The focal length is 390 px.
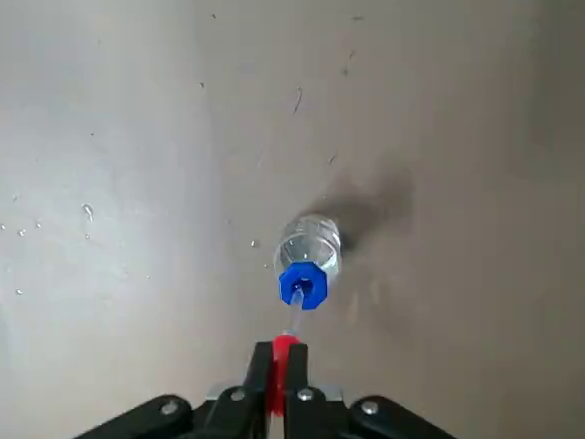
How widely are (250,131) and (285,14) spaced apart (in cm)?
10.0

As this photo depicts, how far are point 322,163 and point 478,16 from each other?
0.174m

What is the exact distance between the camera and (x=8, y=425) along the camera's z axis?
1.578ft

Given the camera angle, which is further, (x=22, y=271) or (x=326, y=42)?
(x=22, y=271)

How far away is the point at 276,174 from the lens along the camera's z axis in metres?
0.363

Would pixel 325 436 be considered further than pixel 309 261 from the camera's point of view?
No

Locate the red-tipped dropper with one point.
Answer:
[281,369]

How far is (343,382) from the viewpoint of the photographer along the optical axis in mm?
423

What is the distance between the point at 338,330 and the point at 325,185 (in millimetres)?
155

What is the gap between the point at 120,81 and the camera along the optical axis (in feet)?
1.152

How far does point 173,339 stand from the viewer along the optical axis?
16.73 inches

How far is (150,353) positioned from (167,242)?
13.7 centimetres

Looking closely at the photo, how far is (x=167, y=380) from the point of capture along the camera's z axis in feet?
1.449

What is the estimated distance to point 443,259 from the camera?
0.373 metres

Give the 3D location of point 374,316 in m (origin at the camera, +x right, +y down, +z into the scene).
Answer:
(0.084, 0.100, 0.396)

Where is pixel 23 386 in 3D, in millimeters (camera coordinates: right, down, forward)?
(-315, 196, 461)

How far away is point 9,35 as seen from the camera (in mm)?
348

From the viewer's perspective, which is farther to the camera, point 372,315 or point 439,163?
point 372,315
